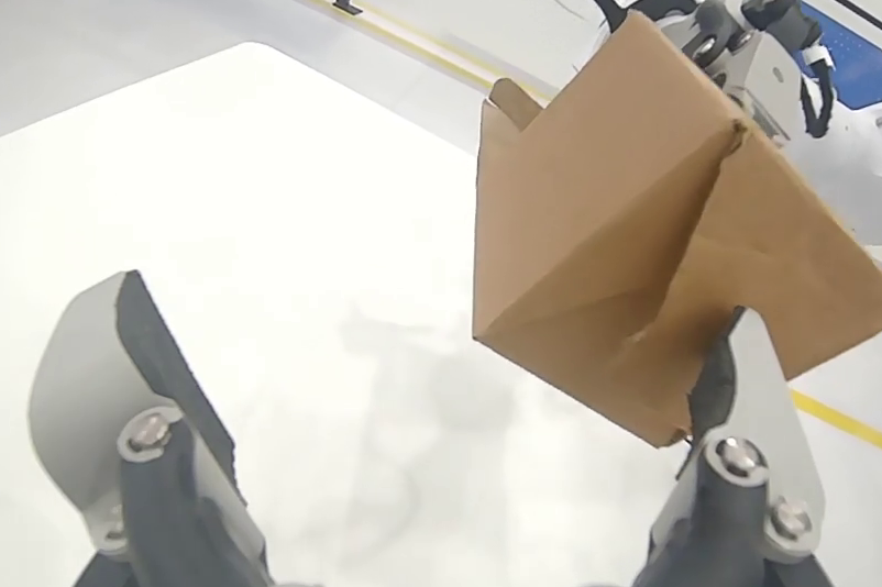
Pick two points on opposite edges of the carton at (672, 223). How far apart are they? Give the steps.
Real size ~ 8.0 cm
Edge pixels: (511, 361), (771, 140)
Size in pixels = sqrt((771 - 511)**2 + (361 - 140)**2) = 341 px
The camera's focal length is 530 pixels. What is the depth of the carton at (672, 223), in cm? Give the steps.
Distance = focal length * real size / size in pixels = 530 * 8.0 / 341 = 12.4 cm
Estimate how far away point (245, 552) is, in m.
0.075
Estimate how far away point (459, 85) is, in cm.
286.9
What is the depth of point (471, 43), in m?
2.990
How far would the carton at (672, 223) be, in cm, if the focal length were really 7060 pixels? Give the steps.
Distance = focal length * real size / size in pixels = 7060 * 8.0 / 341 = 165.6 cm
